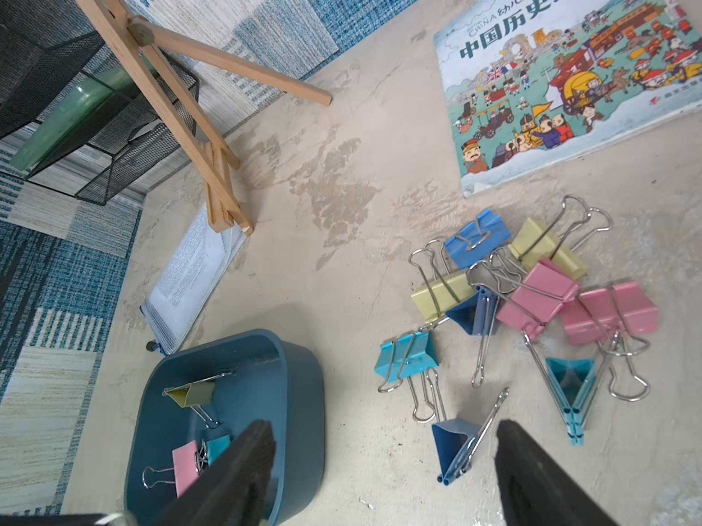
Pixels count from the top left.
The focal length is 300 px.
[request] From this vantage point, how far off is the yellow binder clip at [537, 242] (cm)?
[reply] about 23.5 cm
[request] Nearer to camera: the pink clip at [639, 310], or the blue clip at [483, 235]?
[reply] the pink clip
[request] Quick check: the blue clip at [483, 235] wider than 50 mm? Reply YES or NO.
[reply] NO
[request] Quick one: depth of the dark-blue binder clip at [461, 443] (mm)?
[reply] about 209 mm
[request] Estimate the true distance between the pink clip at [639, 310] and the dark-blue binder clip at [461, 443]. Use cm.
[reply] about 13.8 cm
